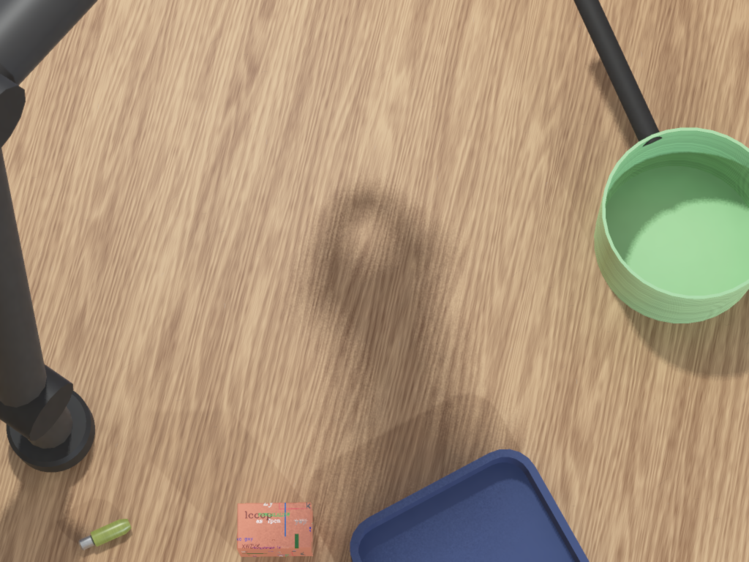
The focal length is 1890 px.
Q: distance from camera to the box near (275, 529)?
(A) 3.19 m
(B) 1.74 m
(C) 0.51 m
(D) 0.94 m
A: B
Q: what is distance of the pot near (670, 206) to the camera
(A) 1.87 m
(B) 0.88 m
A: A
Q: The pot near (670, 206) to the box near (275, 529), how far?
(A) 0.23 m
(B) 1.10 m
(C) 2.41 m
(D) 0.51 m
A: D
